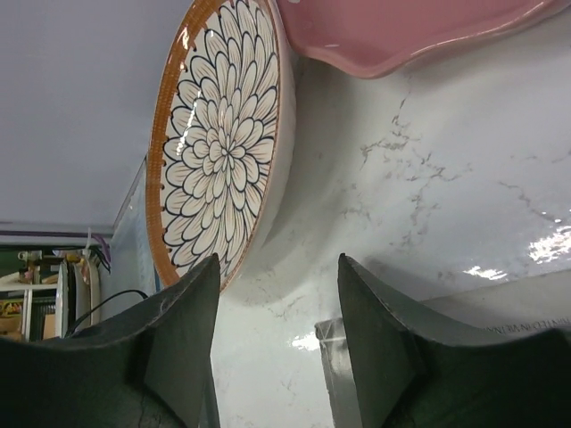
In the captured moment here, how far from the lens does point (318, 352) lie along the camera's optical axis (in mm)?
170

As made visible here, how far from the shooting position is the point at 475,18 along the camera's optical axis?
109 mm

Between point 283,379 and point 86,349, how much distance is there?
0.164 metres

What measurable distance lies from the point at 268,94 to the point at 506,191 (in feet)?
0.465

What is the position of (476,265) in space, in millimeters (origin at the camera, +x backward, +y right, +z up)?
(-113, 63, -17)

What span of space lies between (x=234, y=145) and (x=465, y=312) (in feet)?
0.569

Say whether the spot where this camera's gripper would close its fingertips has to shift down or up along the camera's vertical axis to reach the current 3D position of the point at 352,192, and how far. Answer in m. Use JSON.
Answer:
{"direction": "up", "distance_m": 0.031}

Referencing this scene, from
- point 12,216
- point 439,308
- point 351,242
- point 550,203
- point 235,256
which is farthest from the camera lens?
point 12,216

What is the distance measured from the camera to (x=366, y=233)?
0.499 feet

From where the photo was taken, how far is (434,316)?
3.28 inches

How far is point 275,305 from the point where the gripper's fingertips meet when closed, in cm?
6.3

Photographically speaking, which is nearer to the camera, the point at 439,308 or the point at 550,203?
the point at 550,203

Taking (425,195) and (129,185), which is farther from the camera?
(129,185)

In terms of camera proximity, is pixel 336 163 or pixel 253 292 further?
pixel 253 292

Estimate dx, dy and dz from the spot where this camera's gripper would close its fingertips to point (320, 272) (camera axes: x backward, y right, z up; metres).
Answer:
(-0.025, 0.020, -0.008)

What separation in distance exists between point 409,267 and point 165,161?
9.40 inches

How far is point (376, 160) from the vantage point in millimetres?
150

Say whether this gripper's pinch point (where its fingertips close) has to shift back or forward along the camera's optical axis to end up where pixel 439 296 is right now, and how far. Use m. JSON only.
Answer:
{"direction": "back", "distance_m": 0.027}

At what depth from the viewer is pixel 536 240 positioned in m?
0.100

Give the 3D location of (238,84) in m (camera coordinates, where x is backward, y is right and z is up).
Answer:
(-0.239, -0.031, 0.089)

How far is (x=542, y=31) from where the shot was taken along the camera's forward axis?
103mm

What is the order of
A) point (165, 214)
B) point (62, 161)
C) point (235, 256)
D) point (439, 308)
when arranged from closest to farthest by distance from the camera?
point (439, 308)
point (235, 256)
point (165, 214)
point (62, 161)

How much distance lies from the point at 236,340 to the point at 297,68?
0.178 m

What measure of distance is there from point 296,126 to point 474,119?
0.101 m

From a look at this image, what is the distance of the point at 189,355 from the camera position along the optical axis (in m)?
0.098

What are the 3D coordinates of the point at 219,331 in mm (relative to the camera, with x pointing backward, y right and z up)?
(-257, -47, -86)

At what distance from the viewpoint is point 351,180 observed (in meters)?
0.161
